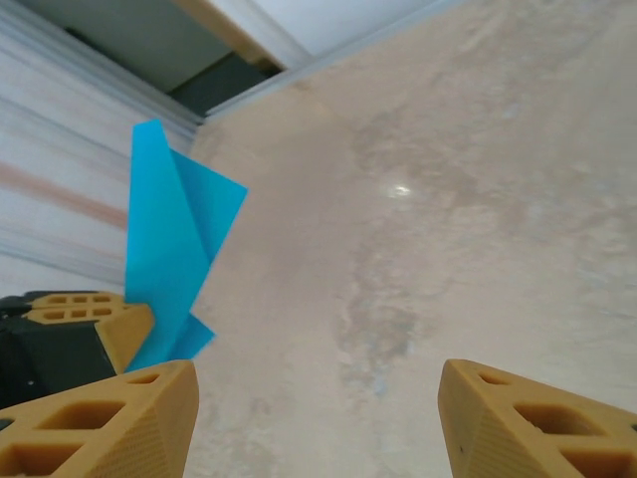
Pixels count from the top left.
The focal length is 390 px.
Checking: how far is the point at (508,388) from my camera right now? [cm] Close to 7.6 cm.
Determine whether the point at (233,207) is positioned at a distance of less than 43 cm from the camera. Yes.
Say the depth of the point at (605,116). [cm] Somewhere near 27.9 cm.
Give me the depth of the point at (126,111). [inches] It's 29.7 in away.
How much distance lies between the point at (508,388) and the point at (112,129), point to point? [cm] That's roughly 81.9 cm.
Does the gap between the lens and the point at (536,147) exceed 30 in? No.
